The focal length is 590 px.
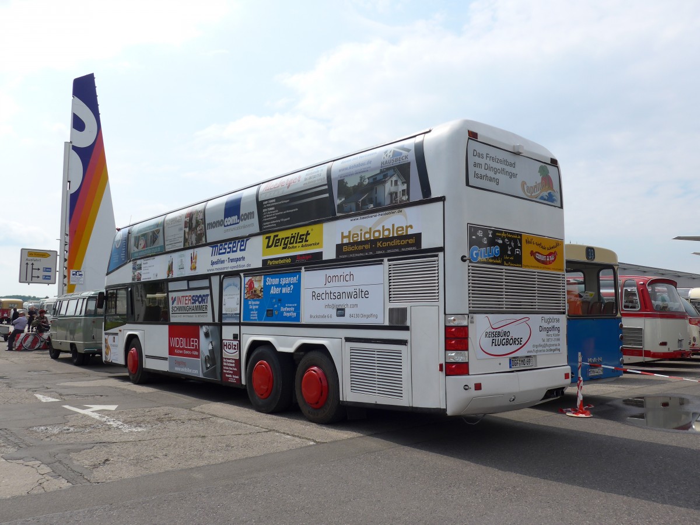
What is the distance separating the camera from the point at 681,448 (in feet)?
21.9

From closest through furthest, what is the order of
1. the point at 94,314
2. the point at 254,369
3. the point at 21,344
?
1. the point at 254,369
2. the point at 94,314
3. the point at 21,344

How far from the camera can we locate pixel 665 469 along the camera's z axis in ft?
18.9

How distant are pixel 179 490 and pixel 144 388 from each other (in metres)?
7.92

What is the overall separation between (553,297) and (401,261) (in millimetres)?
2193

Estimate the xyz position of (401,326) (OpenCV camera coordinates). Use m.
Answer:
(0.60, 0.75, 6.89)

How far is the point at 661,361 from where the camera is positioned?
1894cm

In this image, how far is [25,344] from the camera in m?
25.0

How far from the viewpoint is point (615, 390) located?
12039mm

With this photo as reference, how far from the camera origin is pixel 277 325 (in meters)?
8.85

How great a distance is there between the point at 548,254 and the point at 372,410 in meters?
3.62

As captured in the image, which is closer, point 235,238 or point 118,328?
point 235,238

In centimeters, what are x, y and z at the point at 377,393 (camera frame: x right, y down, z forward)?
(33, 158, 711)

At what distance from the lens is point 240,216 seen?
9953mm

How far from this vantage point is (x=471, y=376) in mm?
6348

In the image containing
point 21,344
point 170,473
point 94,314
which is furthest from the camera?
point 21,344

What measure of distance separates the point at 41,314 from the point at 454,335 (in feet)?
82.9

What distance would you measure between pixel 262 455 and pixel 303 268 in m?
2.87

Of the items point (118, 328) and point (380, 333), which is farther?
point (118, 328)

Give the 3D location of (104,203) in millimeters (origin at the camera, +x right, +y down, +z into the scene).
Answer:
(-11727, -2796, 28047)

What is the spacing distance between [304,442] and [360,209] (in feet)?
9.81

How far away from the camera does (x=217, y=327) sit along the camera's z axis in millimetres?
10297

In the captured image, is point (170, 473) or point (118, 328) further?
point (118, 328)
